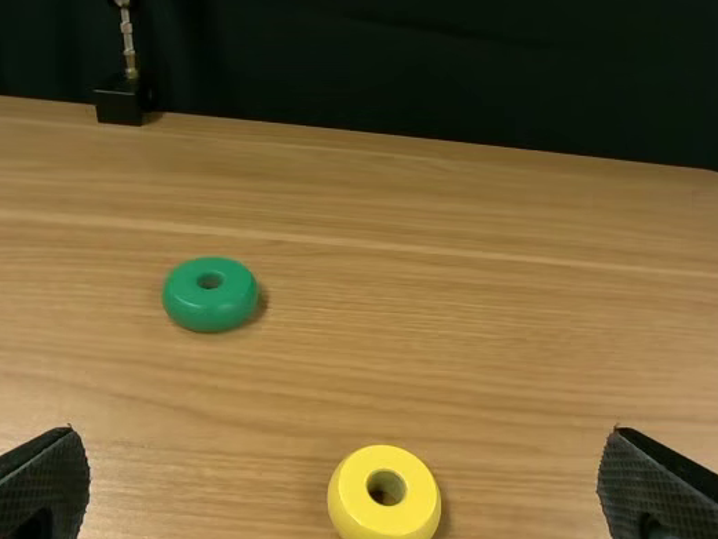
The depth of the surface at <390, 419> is 11.2 inches.
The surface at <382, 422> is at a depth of 11.1 inches.
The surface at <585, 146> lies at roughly 28.2 inches from the camera.
